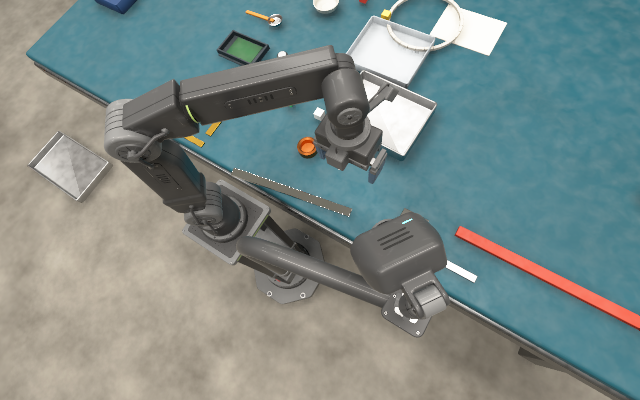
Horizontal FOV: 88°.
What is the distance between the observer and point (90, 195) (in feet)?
6.84

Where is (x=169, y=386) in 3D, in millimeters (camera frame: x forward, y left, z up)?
(1660, 754, -934)

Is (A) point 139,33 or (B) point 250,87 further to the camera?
(A) point 139,33

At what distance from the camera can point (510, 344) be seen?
154.5 centimetres

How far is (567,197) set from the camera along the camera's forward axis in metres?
0.95

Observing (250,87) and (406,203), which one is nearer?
(250,87)

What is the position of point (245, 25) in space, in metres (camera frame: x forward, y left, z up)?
(1.323, 0.297, 0.697)

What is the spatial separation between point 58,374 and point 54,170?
124.8 cm

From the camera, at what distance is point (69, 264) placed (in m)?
1.95

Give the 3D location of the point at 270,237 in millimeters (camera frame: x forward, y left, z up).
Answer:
(1374, 205, -155)

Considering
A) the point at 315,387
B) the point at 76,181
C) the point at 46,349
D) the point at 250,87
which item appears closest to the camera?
the point at 250,87

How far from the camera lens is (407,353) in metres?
1.58

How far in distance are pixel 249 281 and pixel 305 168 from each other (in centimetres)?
95.0

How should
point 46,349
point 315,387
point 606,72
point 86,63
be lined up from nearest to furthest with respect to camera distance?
point 606,72
point 86,63
point 315,387
point 46,349

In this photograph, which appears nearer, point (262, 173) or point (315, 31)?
point (262, 173)

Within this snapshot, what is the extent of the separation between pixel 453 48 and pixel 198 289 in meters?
1.65

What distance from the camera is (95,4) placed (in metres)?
1.47

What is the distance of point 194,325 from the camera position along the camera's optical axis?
1.75 m

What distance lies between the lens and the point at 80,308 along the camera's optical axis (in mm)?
1849

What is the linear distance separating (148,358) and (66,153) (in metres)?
1.47

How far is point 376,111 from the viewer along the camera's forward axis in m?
1.12

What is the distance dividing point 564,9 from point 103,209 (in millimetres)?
2473

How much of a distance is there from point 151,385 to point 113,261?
0.72m
